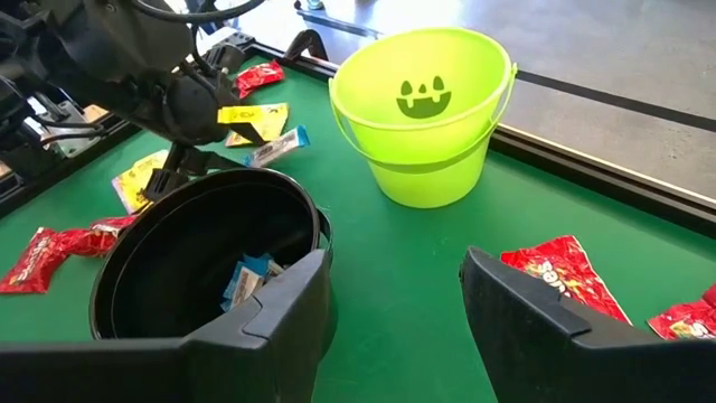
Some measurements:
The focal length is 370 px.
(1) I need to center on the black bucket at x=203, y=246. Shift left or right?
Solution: Hmm, left.
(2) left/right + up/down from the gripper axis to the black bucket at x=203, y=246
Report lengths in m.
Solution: Move the gripper 0.145 m to the left and 0.084 m down.
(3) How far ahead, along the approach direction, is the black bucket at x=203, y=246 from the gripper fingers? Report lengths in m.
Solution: 0.171 m.
